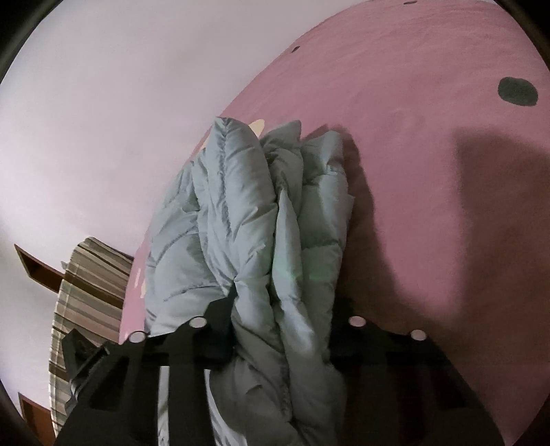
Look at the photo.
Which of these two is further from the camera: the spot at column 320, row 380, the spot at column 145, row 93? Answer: spot at column 145, row 93
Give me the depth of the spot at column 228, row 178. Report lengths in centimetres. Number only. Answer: 11.3
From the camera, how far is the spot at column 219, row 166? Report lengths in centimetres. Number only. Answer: 12.0
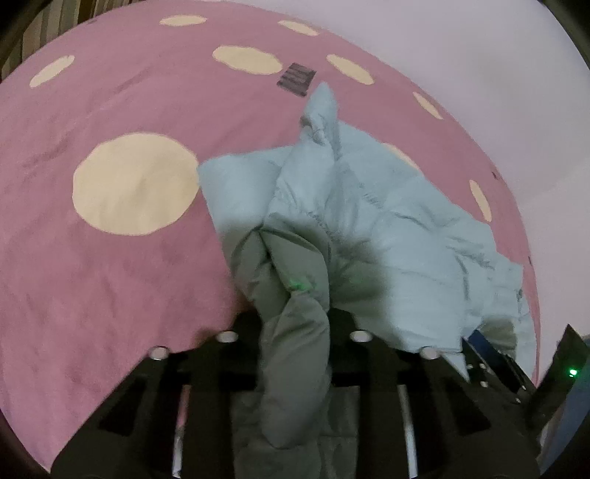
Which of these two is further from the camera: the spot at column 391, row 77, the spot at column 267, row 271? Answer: spot at column 391, row 77
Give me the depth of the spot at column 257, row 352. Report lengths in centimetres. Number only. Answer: 7.6
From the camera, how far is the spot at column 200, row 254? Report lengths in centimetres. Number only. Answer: 13.1
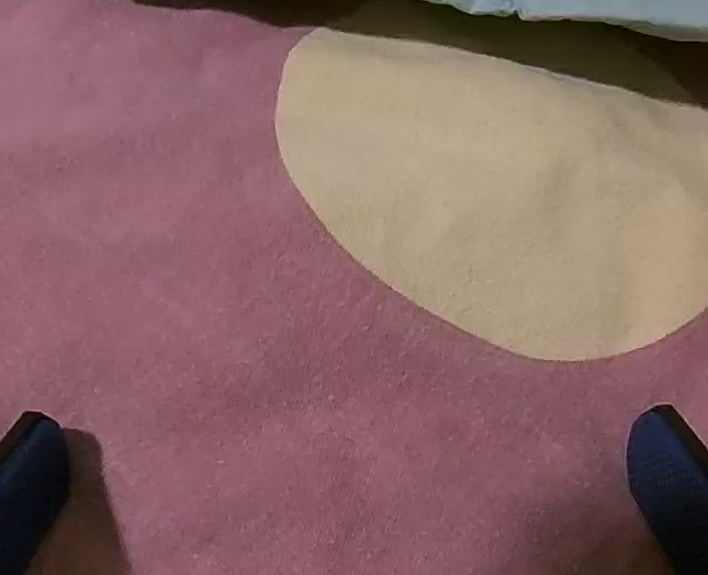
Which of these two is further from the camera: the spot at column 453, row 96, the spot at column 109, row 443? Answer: spot at column 453, row 96
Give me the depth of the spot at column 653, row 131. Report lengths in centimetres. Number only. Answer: 13.4
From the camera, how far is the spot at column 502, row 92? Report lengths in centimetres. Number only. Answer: 14.0
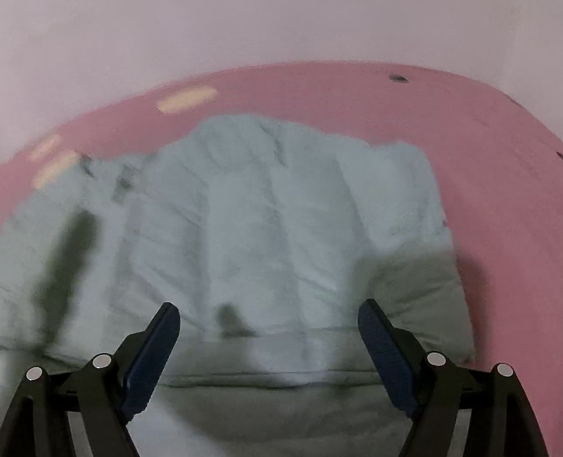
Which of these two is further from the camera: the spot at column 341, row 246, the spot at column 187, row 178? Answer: spot at column 187, row 178
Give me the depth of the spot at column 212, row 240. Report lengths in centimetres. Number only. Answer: 19.1
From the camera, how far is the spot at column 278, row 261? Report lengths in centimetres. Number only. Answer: 17.5
